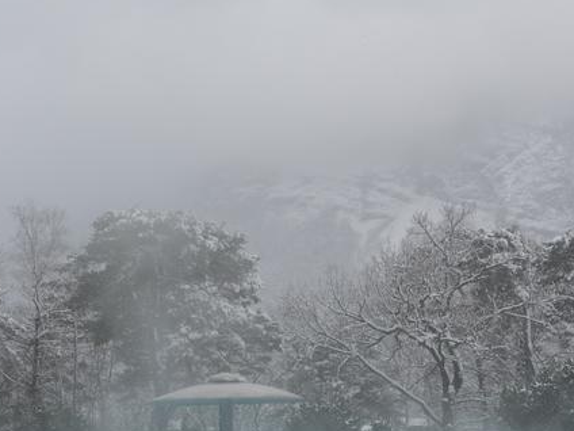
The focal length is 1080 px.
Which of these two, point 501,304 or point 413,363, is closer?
point 501,304

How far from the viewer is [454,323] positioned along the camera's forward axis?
3701cm

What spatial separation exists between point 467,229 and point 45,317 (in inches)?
693

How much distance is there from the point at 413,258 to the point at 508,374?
7.55m

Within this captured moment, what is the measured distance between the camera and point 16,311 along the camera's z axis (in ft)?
162

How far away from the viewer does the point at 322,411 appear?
1287 inches

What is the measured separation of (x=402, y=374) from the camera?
4723cm

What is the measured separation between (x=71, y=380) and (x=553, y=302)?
73.5ft

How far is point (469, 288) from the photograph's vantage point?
40.9m

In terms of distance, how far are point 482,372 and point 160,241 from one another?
13.2m

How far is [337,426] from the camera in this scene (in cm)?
3242

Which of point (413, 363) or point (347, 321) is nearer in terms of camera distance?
point (347, 321)

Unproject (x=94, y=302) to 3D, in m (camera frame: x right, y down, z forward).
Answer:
(-7.62, 3.45, 42.25)

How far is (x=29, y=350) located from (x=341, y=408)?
683 inches

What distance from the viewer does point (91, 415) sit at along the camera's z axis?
49331mm

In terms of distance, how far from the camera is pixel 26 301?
4810cm

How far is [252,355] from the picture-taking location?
4381cm

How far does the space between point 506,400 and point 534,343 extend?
14497 millimetres

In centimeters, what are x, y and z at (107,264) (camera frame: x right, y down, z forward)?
(-708, 195, 4228)

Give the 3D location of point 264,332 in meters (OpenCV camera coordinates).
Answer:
(-0.91, 4.73, 43.75)
